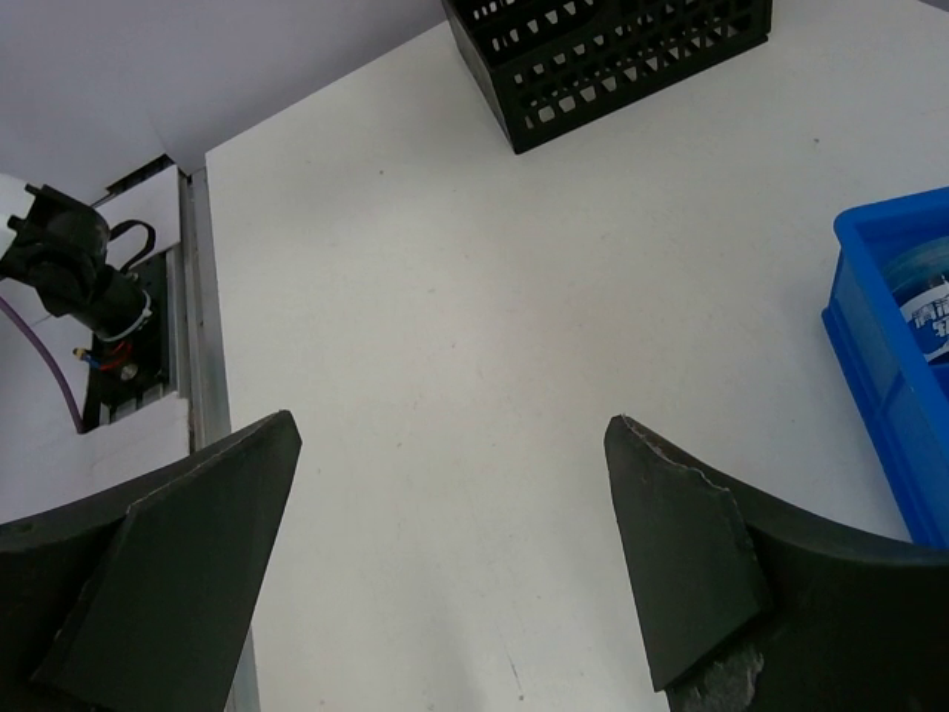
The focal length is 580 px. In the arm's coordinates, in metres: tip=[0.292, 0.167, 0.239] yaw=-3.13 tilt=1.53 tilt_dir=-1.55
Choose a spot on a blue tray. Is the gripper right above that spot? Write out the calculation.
Blue tray: at (900, 392)
Where the gripper would land: (579, 625)
Offset right in the image ≈ 0.174 m
Offset up in the image ≈ 0.081 m
Image right, in the arm's axes = (cos(yaw), sin(yaw)) = (cos(-3.13), sin(-3.13)) = (-1.000, -0.012)
Image up, in the arm's axes = (-sin(yaw), cos(yaw)) = (0.012, -1.000)
Move = offset right · image right + offset up · image up = 0.174 · (-1.000, -0.012) + 0.081 · (0.012, -1.000) = (-0.173, -0.083) m
Target = tip + move = (0.292, 0.167) + (-0.173, -0.083) = (0.119, 0.084) m
Distance to move = √((-0.173)² + (-0.083)²) = 0.192 m
Lined up (within 0.02 m)? 0.192 ≥ 0.02, so no
